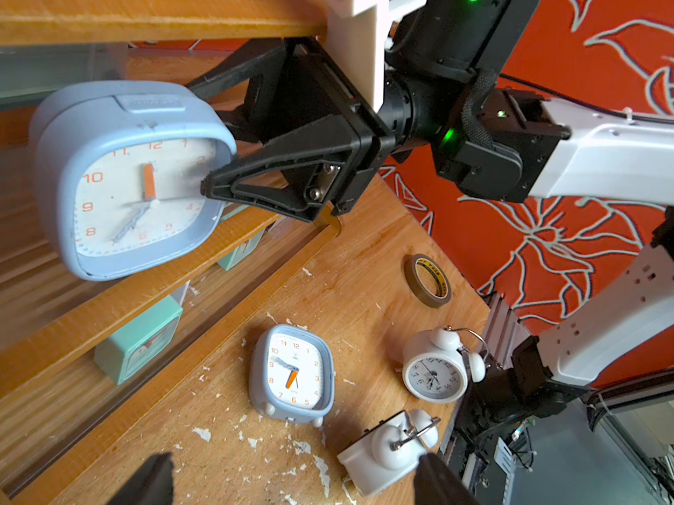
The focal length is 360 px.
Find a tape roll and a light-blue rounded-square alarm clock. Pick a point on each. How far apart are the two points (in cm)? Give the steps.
Tape roll: at (432, 292), depth ≈ 67.0 cm
Light-blue rounded-square alarm clock: at (127, 142), depth ≈ 14.0 cm
Difference across the image ≈ 34.0 cm
Depth difference = 67.0 − 14.0 = 53.0 cm
Straight-line distance = √(difference across the image² + depth difference²) = √(34.0² + 53.0²) = 63.0 cm
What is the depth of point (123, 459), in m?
0.30
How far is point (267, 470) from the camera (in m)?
0.36
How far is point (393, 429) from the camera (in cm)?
34.0
